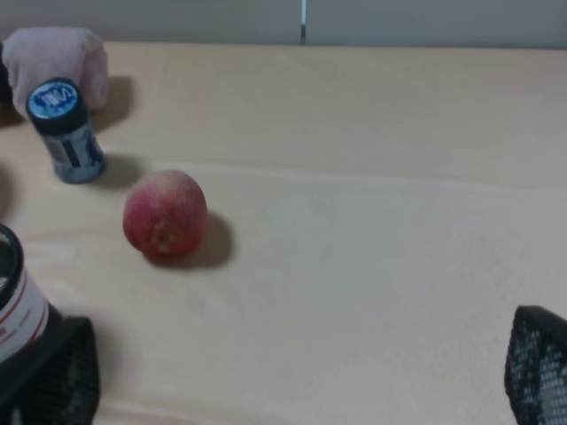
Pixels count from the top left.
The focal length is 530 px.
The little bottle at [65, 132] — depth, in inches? 18 inches
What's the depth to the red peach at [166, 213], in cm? 41 centimeters
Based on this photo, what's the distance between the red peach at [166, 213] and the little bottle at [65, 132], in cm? 13 centimeters
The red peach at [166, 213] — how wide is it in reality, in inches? 3 inches
